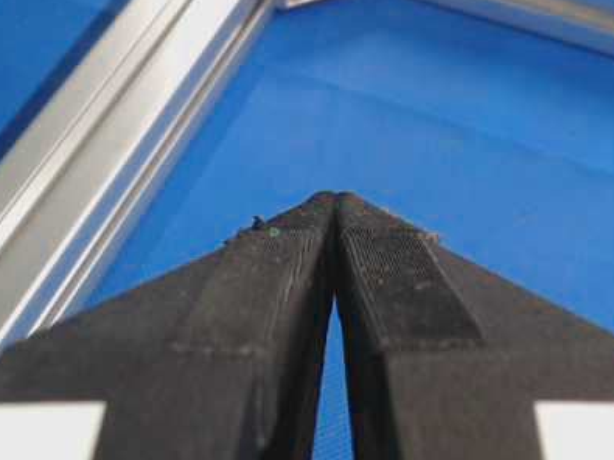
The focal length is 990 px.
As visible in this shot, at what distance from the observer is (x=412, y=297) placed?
0.311 feet

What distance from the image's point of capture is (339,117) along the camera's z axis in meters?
0.320

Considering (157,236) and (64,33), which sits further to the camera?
(64,33)

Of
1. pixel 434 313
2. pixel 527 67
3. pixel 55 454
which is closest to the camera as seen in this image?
pixel 55 454

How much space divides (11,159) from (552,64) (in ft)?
0.603

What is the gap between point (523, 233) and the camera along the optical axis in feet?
0.956

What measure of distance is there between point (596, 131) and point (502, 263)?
0.219 ft

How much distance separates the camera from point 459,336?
83 millimetres

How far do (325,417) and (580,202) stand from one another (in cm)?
10.7

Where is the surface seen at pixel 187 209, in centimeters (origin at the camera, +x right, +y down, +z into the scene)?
(-3.6, -0.6, 29.5)

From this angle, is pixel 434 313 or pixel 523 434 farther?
pixel 434 313

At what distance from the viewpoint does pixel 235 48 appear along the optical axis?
1.091 feet

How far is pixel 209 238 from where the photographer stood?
0.945 feet

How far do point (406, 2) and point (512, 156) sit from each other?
0.082m

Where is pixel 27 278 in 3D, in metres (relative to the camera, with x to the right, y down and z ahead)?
(-0.070, 0.012, 0.251)

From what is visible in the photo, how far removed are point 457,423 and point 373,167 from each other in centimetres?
23.9

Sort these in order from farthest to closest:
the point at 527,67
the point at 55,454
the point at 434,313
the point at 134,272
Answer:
the point at 527,67 → the point at 134,272 → the point at 434,313 → the point at 55,454

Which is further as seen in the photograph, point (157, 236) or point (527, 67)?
point (527, 67)

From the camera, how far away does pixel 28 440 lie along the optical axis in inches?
2.71

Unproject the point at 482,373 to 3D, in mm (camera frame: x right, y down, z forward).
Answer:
(13, 11, 75)

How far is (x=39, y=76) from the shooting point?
12.91 inches

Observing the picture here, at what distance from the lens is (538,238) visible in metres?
0.290

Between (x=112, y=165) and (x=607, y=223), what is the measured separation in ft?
0.480
